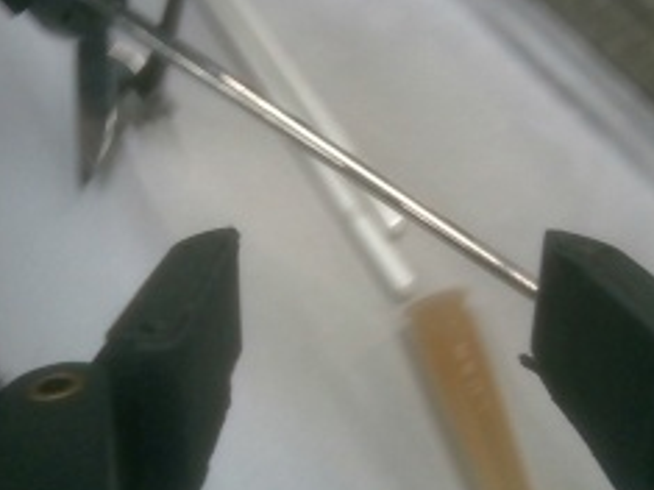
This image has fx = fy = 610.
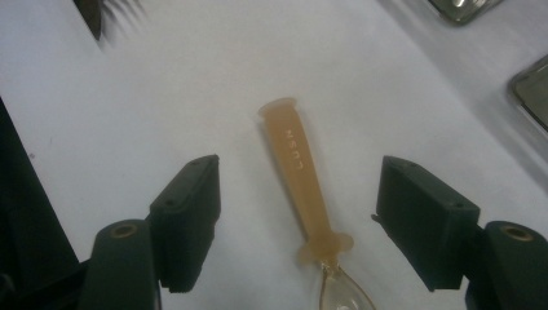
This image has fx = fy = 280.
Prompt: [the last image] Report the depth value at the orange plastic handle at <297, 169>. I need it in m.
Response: 0.138 m

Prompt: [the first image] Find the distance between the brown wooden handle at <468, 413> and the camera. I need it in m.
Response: 0.171 m

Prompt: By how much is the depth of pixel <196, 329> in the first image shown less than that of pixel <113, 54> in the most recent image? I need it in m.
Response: 0.094 m

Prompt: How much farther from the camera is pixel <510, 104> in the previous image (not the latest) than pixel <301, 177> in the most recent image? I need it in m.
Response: 0.091 m

